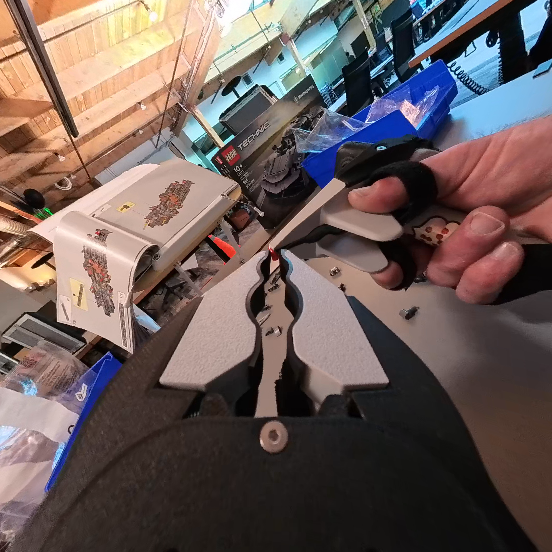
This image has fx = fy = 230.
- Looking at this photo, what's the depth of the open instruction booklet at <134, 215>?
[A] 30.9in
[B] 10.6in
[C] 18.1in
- C
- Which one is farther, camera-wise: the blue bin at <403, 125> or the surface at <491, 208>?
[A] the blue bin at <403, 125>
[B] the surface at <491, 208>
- A
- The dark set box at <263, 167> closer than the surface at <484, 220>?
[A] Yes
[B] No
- B
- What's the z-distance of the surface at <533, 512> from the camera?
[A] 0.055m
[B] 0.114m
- B
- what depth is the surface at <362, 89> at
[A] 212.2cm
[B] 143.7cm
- A
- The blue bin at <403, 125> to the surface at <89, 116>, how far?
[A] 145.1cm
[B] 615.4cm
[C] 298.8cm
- B
